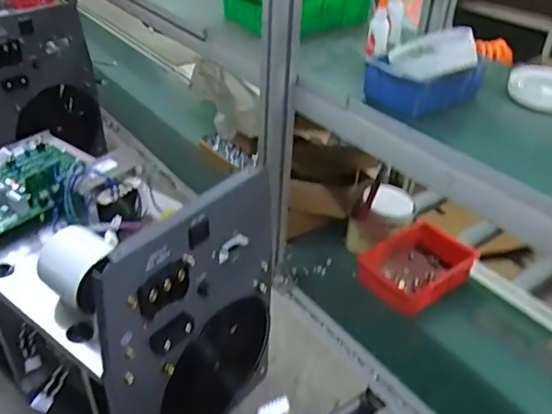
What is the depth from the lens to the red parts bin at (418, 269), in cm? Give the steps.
Edges: (373, 294), (457, 239)
Real span across the line of sight ≈ 18.7 cm
Span in the image = √((457 − 373)² + (294 − 239)²) = 100 px
Focal length ≈ 540 px
Distance = focal length × real span ÷ span in the image = 540 × 18.7 ÷ 100 = 101.0 cm
